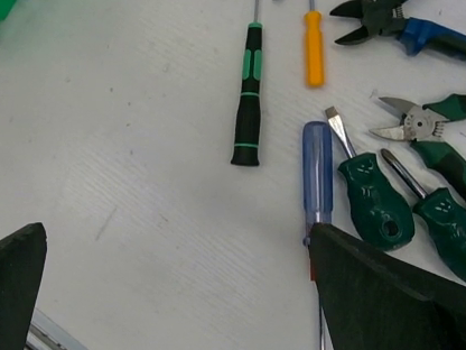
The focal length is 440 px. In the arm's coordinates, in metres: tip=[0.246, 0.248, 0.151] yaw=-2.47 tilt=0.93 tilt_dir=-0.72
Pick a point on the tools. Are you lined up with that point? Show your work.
Tools: pixel (366, 203)
Going straight down, the gripper lands at: (232, 214)
Gap right in the image ≈ 0.084 m
Gap up in the image ≈ 0.007 m
Image right, in the arm's axes = (cos(yaw), sin(yaw)) = (cos(-2.47), sin(-2.47)) = (-0.783, -0.622)
Image up, in the arm's axes = (-sin(yaw), cos(yaw)) = (0.622, -0.783)
Move = gap right × image right + gap up × image up = 0.084 × (-0.783, -0.622) + 0.007 × (0.622, -0.783) = (-0.061, -0.058) m
Goal = tip + move = (0.246, 0.248) + (-0.061, -0.058) = (0.185, 0.190) m
Length of the move = √((-0.061)² + (-0.058)²) = 0.084 m
Lined up (within 0.02 m)? 0.084 ≥ 0.02, so no
